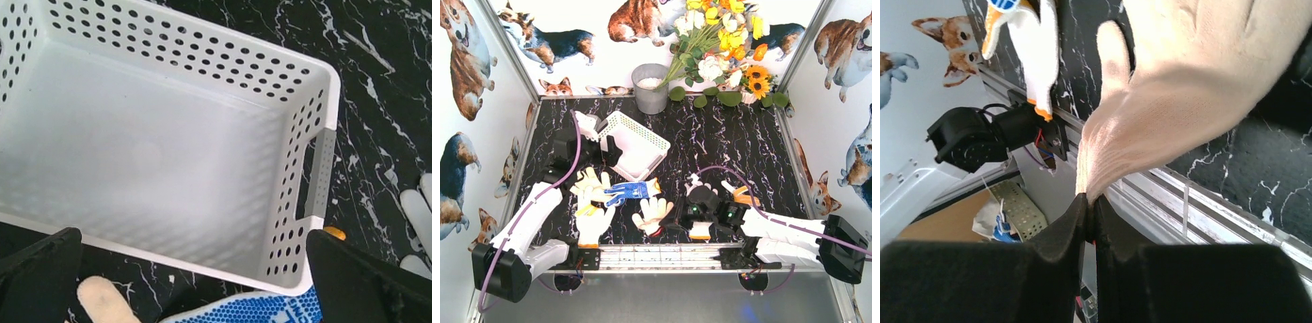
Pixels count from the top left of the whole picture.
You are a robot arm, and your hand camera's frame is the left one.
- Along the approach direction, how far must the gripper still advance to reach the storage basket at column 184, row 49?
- Moving straight along its axis, the tool tip reaches the level of the storage basket at column 184, row 49 after 0.244m.
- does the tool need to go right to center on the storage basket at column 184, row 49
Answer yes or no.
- no
